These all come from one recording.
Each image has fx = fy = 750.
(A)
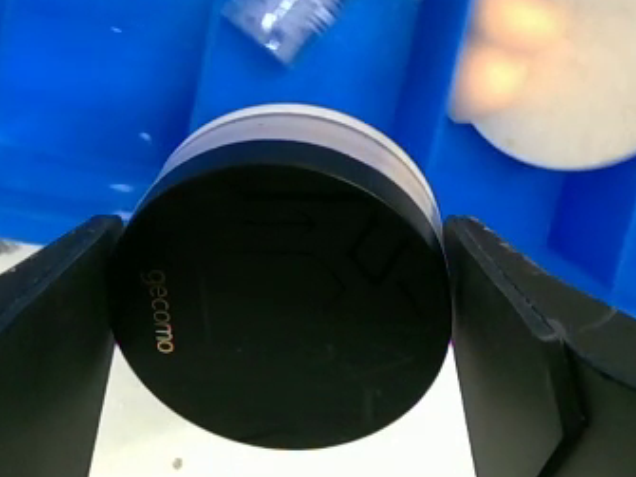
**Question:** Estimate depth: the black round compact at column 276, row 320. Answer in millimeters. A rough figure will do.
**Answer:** Depth: 128 mm.

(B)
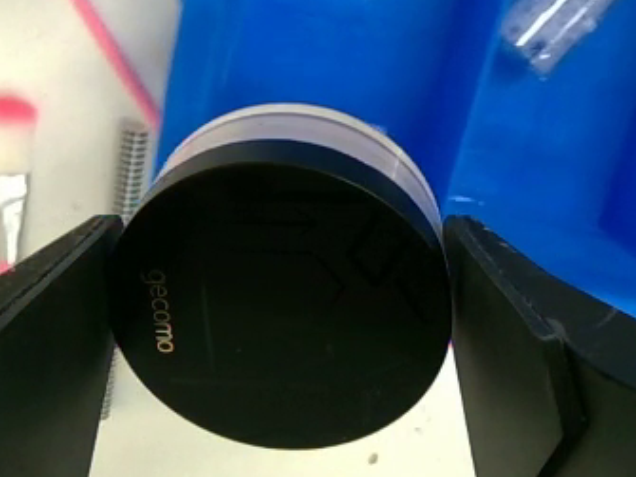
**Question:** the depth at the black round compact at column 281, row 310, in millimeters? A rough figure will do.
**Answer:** Somewhere near 127 mm.

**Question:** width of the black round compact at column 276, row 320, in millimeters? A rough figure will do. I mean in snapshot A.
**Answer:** Roughly 58 mm.

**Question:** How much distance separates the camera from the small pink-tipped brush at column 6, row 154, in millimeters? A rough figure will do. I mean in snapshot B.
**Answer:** About 292 mm from the camera.

